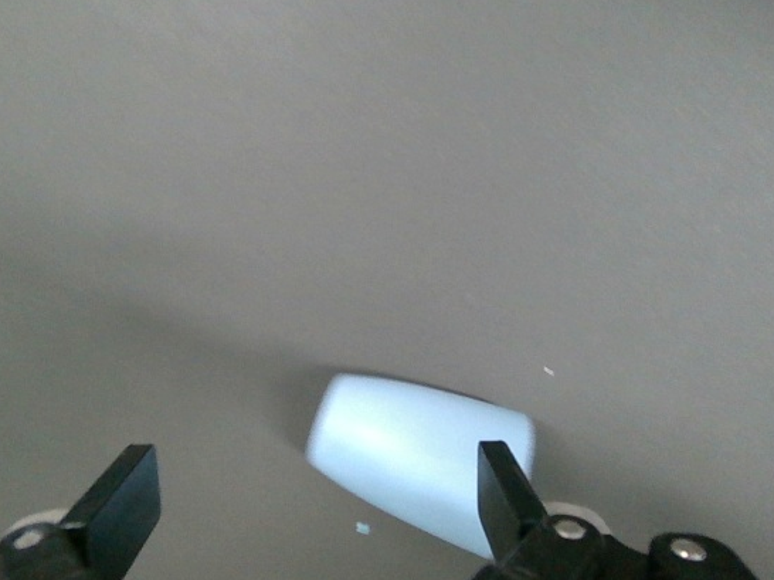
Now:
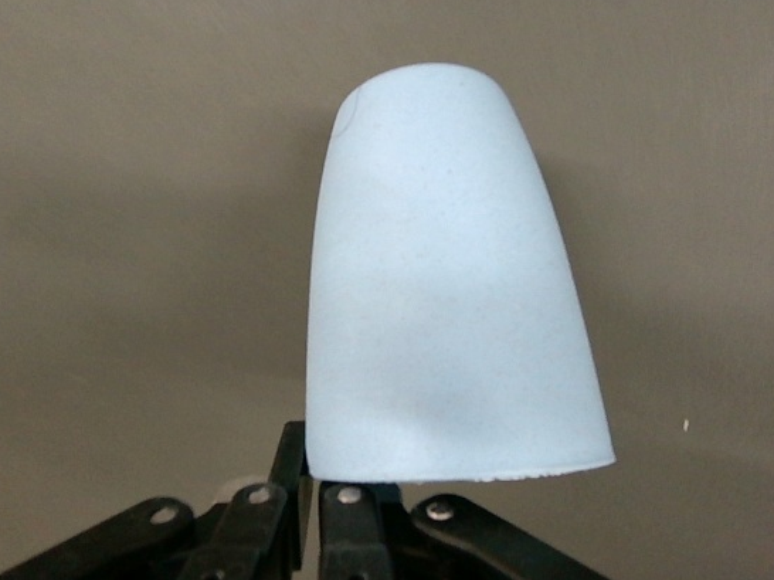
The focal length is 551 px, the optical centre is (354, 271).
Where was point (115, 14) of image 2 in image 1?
[177, 18]
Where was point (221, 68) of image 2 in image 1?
[250, 71]
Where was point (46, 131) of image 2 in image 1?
[102, 93]
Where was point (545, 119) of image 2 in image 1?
[472, 145]
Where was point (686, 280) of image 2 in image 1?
[553, 270]
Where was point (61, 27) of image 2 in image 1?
[132, 19]
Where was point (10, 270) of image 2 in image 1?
[45, 197]
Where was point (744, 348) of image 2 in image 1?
[587, 323]
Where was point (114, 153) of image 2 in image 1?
[154, 119]
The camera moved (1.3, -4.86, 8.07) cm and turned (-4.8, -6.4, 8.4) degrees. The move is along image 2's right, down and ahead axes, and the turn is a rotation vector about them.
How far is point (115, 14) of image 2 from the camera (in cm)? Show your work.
In image 1: (177, 18)
Lens distortion: small
Corrected for the turn = (177, 18) rotated by (4.8, 6.4, -8.4) degrees = (199, -6)
Disparity in x = 199 - 115 = 84 px
Pixels from centre = 199 - 354 = -155 px
Depth = (focal length × move right - pixels from centre × move ahead) / disparity = (551 × 1.3 - (-155) × 8.07) / 84 = (716.3 - (-1250.85)) / 84 = 1967.15 / 84 = 23.4 cm
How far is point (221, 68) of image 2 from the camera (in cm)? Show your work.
In image 1: (250, 71)
Lens distortion: small
Corrected for the turn = (250, 71) rotated by (4.8, 6.4, -8.4) degrees = (278, 35)
Disparity in x = 278 - 221 = 57 px
Pixels from centre = 278 - 354 = -76 px
Depth = (focal length × move right - pixels from centre × move ahead) / disparity = (551 × 1.3 - (-76) × 8.07) / 57 = (716.3 - (-613.32)) / 57 = 1329.62 / 57 = 23.3 cm
